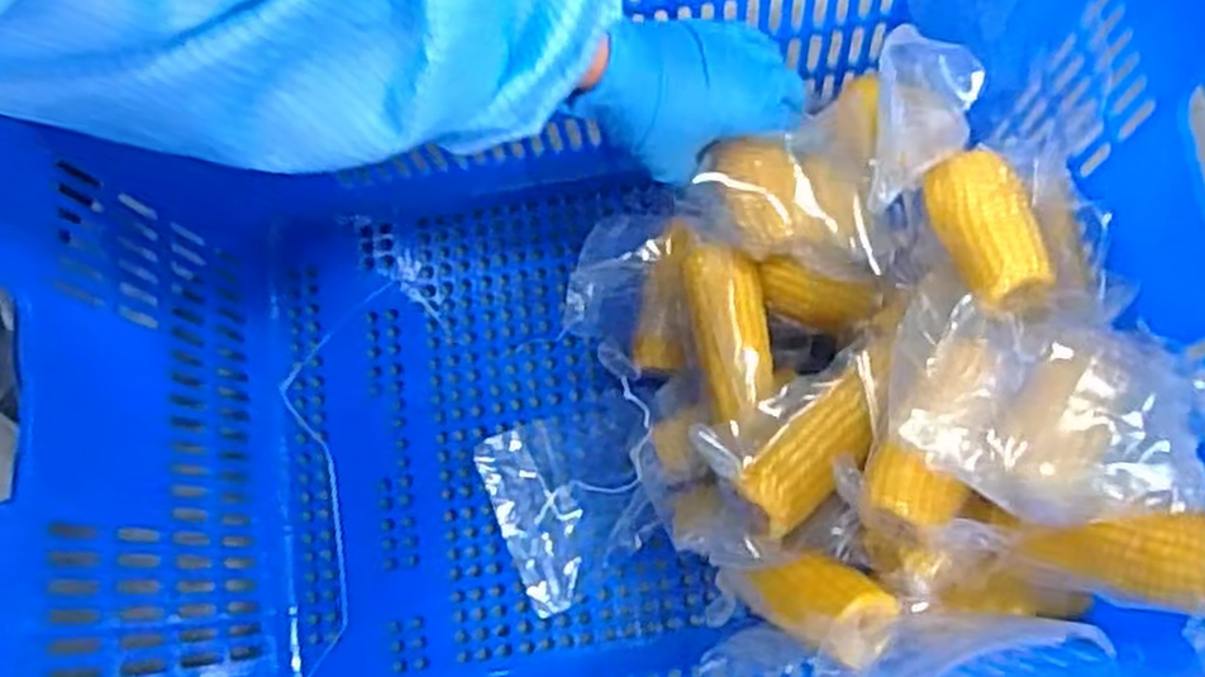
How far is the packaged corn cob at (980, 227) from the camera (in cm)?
50.5
